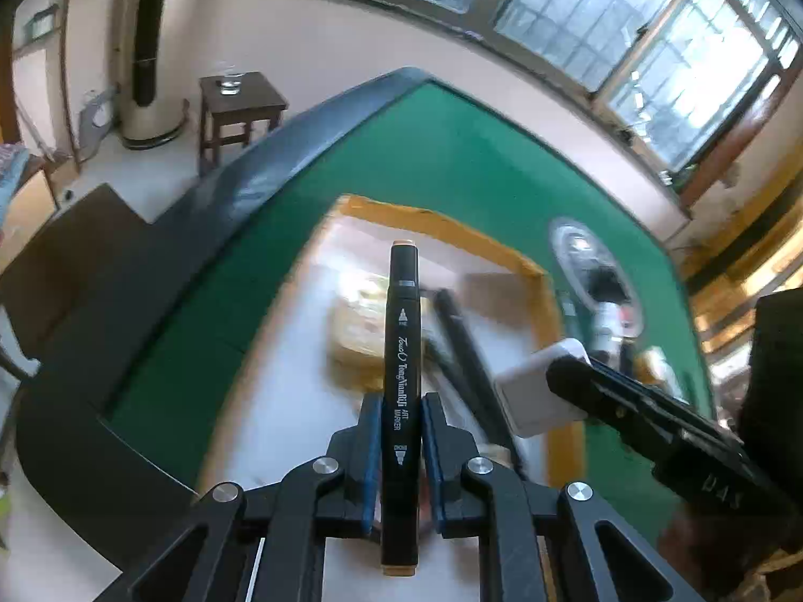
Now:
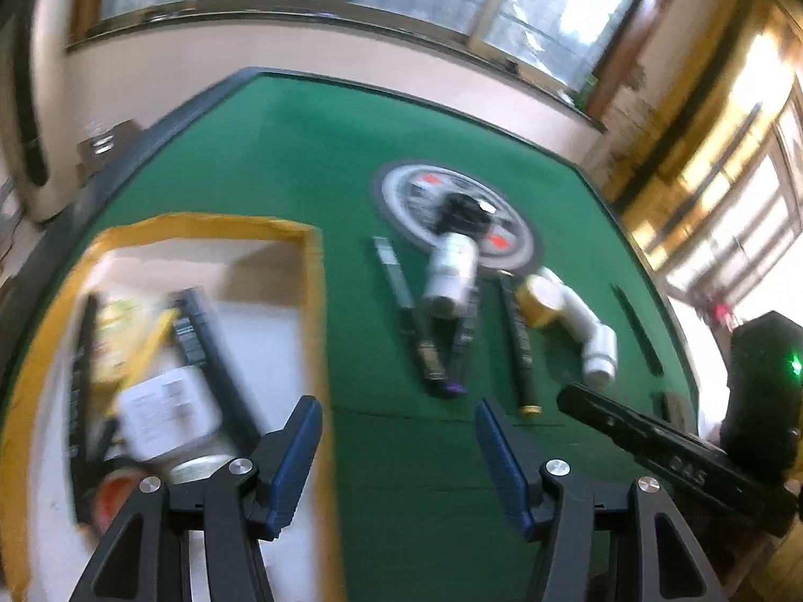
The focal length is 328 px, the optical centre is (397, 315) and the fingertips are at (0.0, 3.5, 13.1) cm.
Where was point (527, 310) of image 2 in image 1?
[643, 375]
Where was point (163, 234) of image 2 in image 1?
[413, 226]
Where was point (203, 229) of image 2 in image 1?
[458, 238]
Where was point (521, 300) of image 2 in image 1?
[639, 366]
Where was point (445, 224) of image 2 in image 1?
[598, 289]
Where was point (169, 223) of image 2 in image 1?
[425, 218]
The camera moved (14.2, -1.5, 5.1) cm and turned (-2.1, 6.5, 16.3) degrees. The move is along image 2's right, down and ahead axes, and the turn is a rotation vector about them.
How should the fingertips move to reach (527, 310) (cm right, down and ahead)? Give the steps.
Match in image 1: (643, 375)
Lens distortion: too large to triangulate
Estimated depth ≈ 28.6 cm
Right of the camera ≈ 12.0 cm
Down from the camera ≈ -0.5 cm
Offset = (right, down, depth) − fingertips = (12.0, -0.5, 28.6) − (0.0, 3.5, 13.1) = (12.0, -4.0, 15.5) cm
Is that point where the fingertips would close? no
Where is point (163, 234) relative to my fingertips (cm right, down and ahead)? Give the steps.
Match in image 1: (413, 226)
Lens distortion: too large to triangulate
Estimated depth ≈ 19.7 cm
Right of the camera ≈ -17.9 cm
Down from the camera ≈ -6.1 cm
Offset = (right, down, depth) − fingertips = (-17.9, -6.1, 19.7) − (0.0, 3.5, 13.1) = (-17.9, -9.6, 6.6) cm
Is that point where the fingertips would close? no
